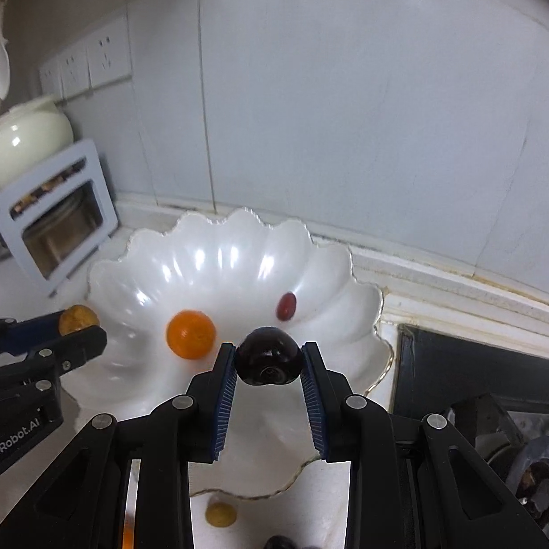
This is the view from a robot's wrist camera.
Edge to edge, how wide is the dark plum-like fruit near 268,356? 2.8 cm
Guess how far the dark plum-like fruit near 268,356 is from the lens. 10.5 cm
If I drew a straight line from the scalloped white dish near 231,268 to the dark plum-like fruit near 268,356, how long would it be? 21.3 cm
